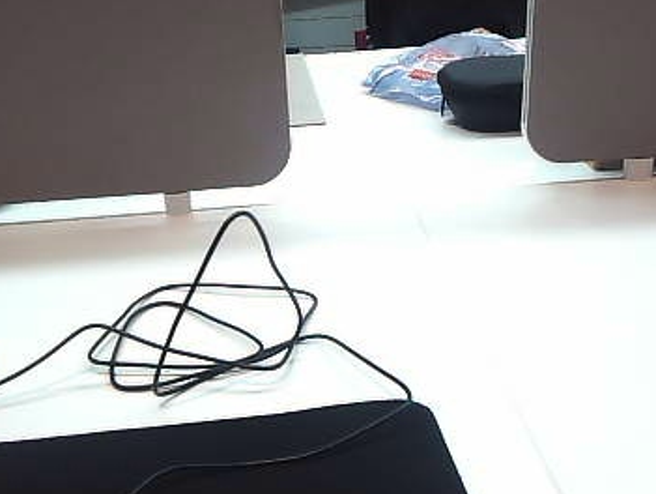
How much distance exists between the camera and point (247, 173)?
72.7cm

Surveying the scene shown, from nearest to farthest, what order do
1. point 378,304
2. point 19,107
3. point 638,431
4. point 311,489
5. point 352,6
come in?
point 311,489
point 638,431
point 378,304
point 19,107
point 352,6

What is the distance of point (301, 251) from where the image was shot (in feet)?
2.141

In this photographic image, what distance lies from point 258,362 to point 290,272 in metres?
0.129

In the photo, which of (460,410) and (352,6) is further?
(352,6)

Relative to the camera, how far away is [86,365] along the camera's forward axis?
1.645 feet

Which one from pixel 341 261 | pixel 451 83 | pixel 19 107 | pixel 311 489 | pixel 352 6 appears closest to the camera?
pixel 311 489

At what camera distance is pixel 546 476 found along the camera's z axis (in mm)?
391

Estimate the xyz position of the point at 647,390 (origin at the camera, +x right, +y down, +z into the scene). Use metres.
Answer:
(0.168, 0.075, 0.455)

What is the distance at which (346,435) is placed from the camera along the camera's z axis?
42.0 cm

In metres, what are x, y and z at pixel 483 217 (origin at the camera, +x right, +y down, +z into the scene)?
(0.126, -0.023, 0.700)

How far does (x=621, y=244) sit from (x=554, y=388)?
0.215m

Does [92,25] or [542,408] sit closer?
[542,408]

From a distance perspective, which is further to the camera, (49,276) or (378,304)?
(49,276)

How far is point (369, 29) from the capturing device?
132.43 inches

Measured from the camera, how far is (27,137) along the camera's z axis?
69.6cm

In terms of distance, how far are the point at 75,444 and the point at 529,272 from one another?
0.331 m

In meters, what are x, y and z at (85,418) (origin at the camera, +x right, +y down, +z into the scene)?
(-0.131, 0.092, 0.450)

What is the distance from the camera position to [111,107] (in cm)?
69.1

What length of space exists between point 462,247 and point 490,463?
0.875ft

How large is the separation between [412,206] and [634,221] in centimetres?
17.7

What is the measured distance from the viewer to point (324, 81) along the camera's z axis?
1.233 m

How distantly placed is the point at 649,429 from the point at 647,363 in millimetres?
65
